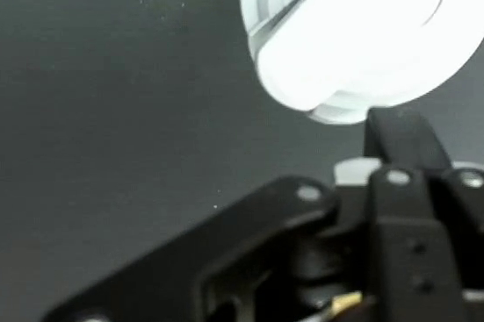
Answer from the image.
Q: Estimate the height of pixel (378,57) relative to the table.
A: 9.6in
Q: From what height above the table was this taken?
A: 17.0in
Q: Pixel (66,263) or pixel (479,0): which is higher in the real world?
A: pixel (479,0)
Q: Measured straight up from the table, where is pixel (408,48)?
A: 9.4in
